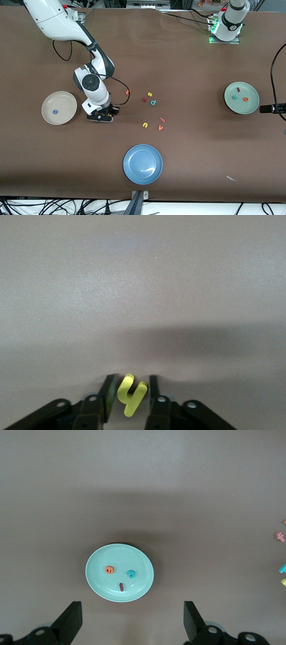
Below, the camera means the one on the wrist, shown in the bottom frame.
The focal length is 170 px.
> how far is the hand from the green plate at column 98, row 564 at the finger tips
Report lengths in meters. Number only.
0.366
